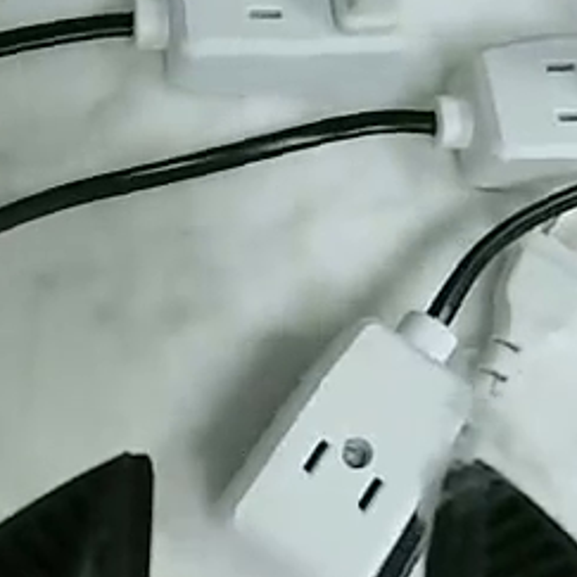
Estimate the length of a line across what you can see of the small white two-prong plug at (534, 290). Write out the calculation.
True span ≈ 2.0 cm
Edge pixels: (506, 262), (567, 324)
Apparent span = sqrt((567 - 506)^2 + (324 - 262)^2) = 87 px
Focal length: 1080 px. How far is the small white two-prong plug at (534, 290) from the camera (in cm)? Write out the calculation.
Distance = focal length * true span / apparent span = 1080 * 2.0 / 87 = 24.8 cm
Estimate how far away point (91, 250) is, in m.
0.23
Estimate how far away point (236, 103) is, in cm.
24.2
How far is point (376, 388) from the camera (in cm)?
20.7
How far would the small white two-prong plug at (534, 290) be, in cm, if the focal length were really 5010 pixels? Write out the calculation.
Distance = focal length * true span / apparent span = 5010 * 2.0 / 87 = 115.2 cm
